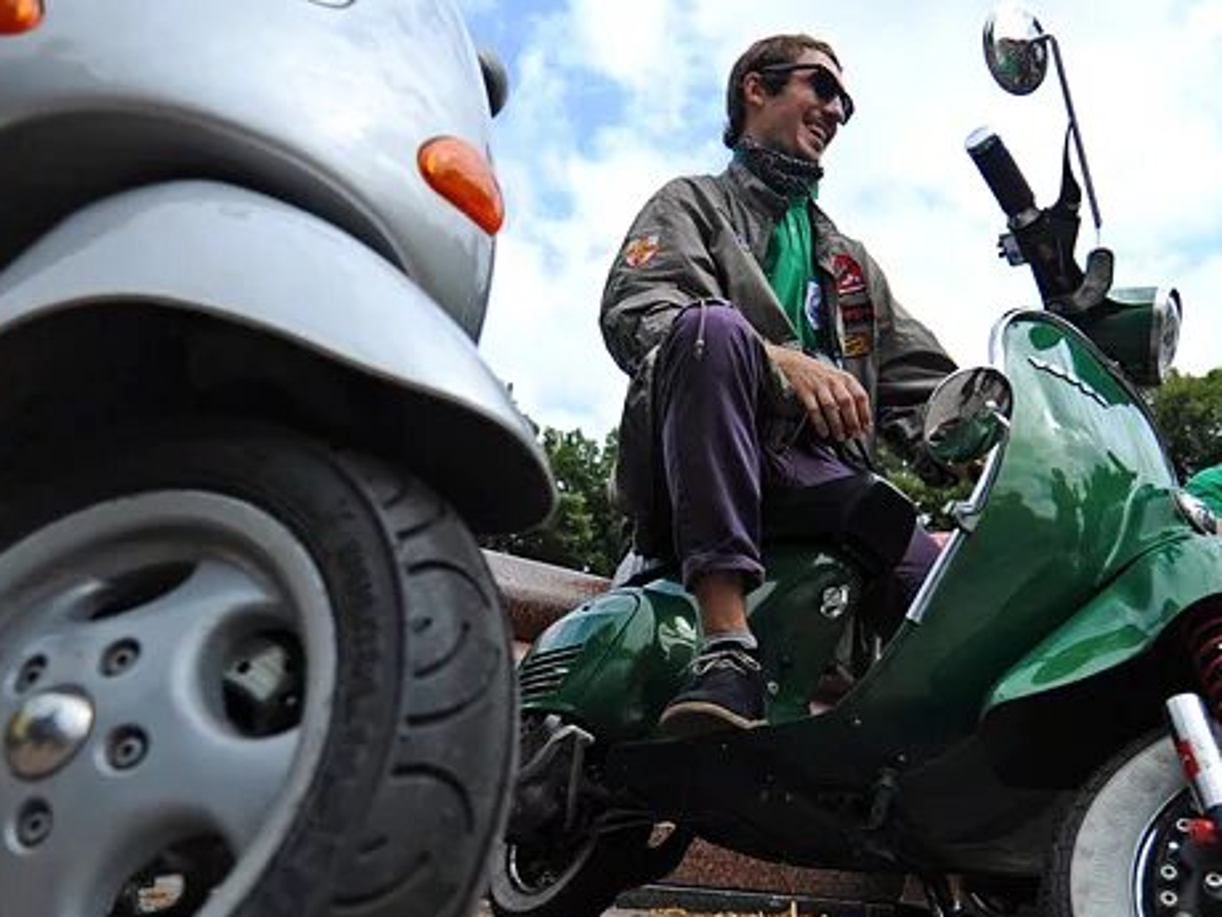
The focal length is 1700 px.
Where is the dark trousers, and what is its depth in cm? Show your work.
Location: (739, 458)
Edge pixels: (660, 346), (883, 631)
Span in the image = sqrt((883 - 660)^2 + (631 - 346)^2) = 362 px
True span: about 42.7 cm
Depth = focal length * true span / span in the image = 1700 * 42.7 / 362 = 200.5 cm
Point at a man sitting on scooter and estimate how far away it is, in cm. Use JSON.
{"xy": [761, 386], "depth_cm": 206.1}
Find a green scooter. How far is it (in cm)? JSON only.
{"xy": [1140, 772], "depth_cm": 162.9}
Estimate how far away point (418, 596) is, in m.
1.08
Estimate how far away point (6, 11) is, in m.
1.28
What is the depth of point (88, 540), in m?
1.15
